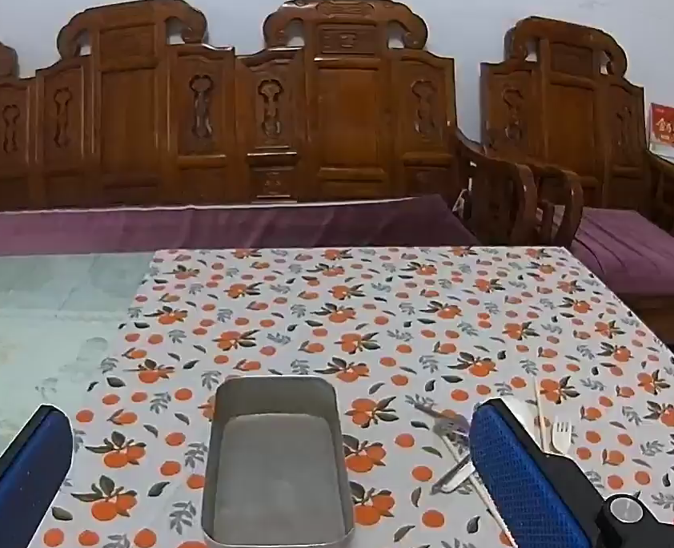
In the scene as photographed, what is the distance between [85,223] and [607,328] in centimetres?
137.4

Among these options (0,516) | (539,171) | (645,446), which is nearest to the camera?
(0,516)

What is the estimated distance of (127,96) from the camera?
142.3 cm

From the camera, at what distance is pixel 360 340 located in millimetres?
675

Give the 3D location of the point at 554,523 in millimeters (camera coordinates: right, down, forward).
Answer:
(42, 46, 77)

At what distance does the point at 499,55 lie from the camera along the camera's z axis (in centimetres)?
152.4

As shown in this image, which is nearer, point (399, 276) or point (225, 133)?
point (399, 276)

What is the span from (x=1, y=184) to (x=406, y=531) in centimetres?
170.9

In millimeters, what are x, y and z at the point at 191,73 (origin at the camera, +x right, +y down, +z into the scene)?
(-450, -643, 1429)

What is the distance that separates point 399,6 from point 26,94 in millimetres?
1302

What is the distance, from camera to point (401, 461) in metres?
0.480

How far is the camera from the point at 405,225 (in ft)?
4.509

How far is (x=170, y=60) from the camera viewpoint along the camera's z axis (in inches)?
55.56

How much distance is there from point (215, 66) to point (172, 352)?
1122mm

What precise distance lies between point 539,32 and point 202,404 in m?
1.603

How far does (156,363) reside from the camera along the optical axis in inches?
23.68

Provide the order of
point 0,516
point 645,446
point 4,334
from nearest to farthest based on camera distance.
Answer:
point 0,516 → point 645,446 → point 4,334

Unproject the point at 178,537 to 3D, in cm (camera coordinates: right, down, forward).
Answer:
(-13.3, 23.6, 37.6)

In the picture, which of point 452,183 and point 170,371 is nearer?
point 170,371

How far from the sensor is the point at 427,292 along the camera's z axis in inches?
31.58

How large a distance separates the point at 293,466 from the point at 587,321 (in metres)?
0.538

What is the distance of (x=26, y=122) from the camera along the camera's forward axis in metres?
1.399

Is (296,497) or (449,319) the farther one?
(449,319)
